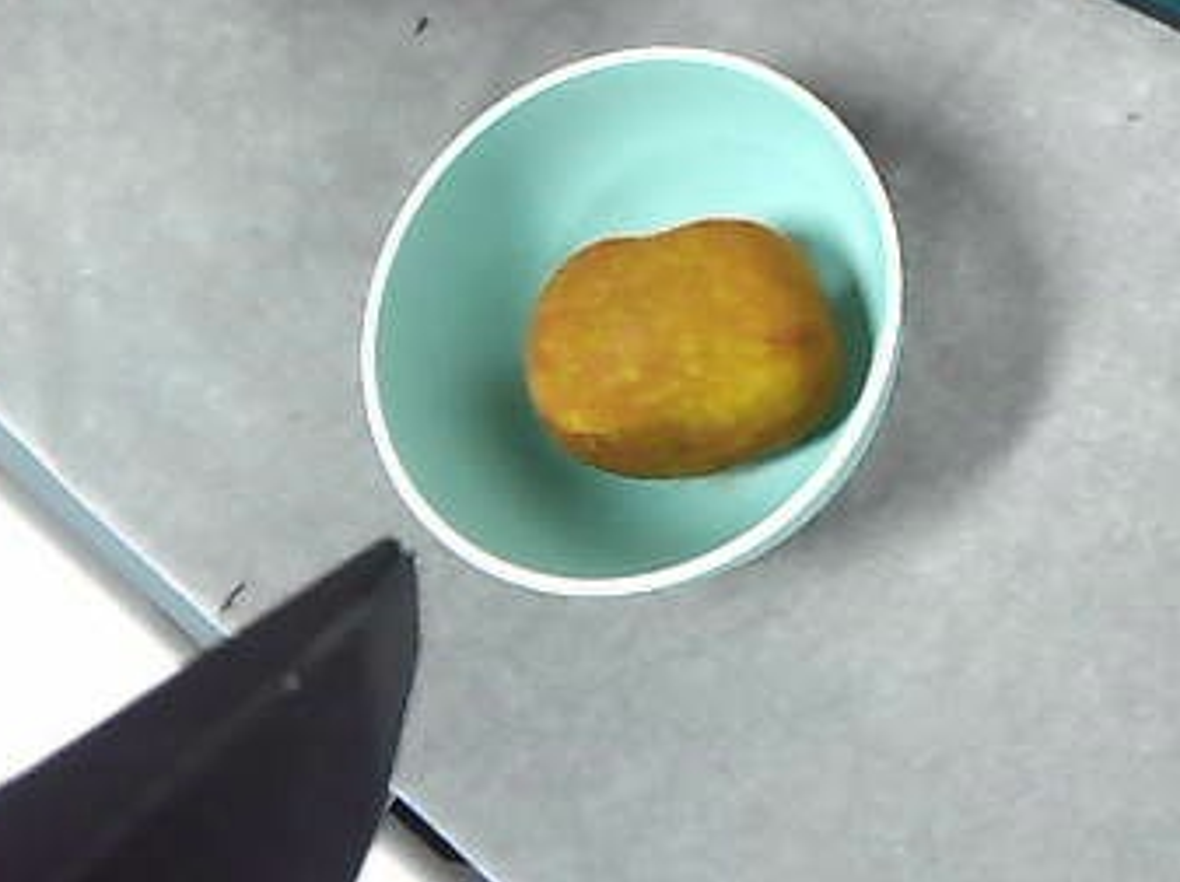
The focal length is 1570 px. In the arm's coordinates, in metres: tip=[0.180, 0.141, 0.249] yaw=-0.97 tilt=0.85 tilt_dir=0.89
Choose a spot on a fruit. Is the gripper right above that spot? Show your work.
Fruit: at (688, 355)
Spot straight below the gripper: (1148, 813)
Error right in the picture ≈ -0.085 m
Error up in the picture ≈ 0.088 m
Picture right, in the arm's axes = (cos(yaw), sin(yaw)) = (cos(-0.97), sin(-0.97)) = (0.565, -0.825)
Picture up, in the arm's axes = (-sin(yaw), cos(yaw)) = (0.825, 0.565)
Move = error right · picture right + error up · picture up = -0.085 · (0.565, -0.825) + 0.088 · (0.825, 0.565) = (0.025, 0.120) m
Goal = tip + move = (0.180, 0.141) + (0.025, 0.120) = (0.205, 0.261) m
Length of the move = √(0.025² + 0.120²) = 0.123 m
Lined up (within 0.02 m)? 0.123 ≥ 0.02, so no
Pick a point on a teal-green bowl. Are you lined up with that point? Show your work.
Teal-green bowl: at (632, 141)
Spot straight below the gripper: (1148, 813)
Error right in the picture ≈ -0.106 m
Error up in the picture ≈ 0.148 m
Picture right, in the arm's axes = (cos(yaw), sin(yaw)) = (cos(-0.97), sin(-0.97)) = (0.565, -0.825)
Picture up, in the arm's axes = (-sin(yaw), cos(yaw)) = (0.825, 0.565)
Move = error right · picture right + error up · picture up = -0.106 · (0.565, -0.825) + 0.148 · (0.825, 0.565) = (0.062, 0.171) m
Goal = tip + move = (0.180, 0.141) + (0.062, 0.171) = (0.242, 0.312) m
Length of the move = √(0.062² + 0.171²) = 0.182 m
Lined up (within 0.02 m)? 0.182 ≥ 0.02, so no
